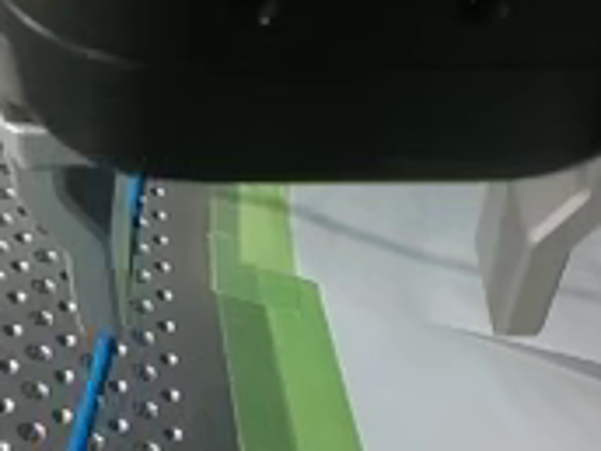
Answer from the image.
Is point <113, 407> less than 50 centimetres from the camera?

yep

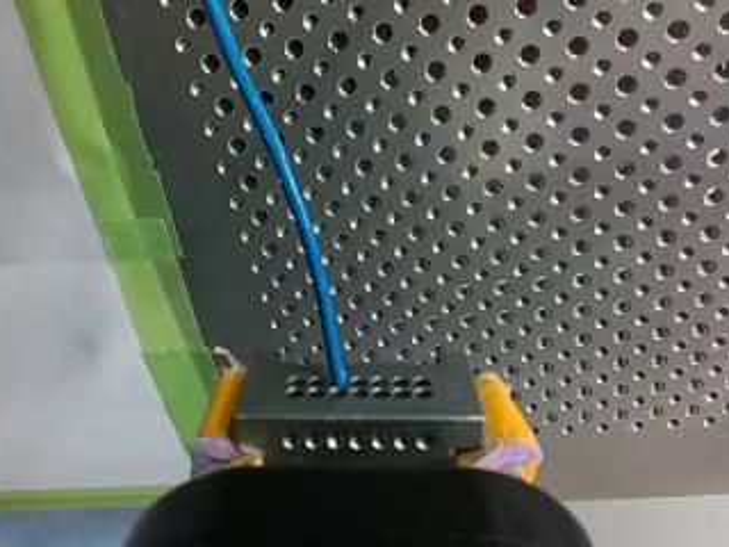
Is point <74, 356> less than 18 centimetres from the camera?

nope

